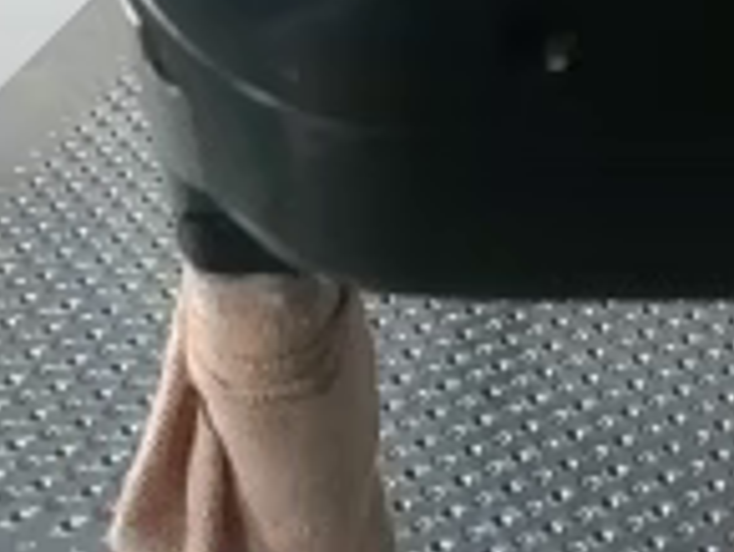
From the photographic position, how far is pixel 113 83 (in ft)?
2.982

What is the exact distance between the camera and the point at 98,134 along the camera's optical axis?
0.861 meters

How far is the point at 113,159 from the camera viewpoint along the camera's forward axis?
2.746 ft

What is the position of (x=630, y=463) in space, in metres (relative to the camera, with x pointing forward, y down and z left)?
(0.619, 0.076, -0.107)

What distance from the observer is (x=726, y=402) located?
0.651 metres

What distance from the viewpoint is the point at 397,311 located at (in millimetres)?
713

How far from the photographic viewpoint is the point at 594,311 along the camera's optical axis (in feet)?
2.325

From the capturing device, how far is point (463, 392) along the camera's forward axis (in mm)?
662

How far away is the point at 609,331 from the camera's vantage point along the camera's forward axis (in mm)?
696

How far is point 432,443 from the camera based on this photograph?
25.08 inches
